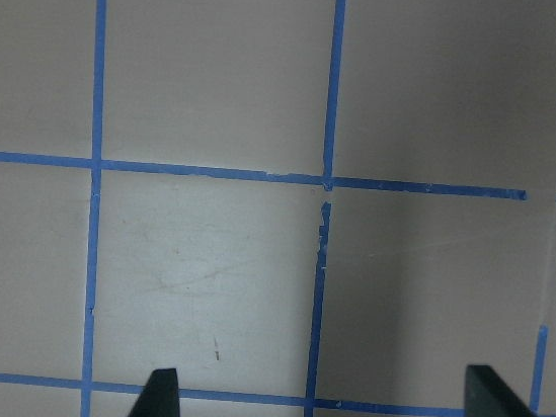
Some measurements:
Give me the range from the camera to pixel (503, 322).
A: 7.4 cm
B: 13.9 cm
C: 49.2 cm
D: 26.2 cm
C
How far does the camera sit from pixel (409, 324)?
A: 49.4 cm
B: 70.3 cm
A
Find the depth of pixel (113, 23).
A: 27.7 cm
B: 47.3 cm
B
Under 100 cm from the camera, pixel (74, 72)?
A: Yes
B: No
A
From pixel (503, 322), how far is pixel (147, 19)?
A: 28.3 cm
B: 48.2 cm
B
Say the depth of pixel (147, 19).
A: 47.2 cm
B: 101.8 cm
A
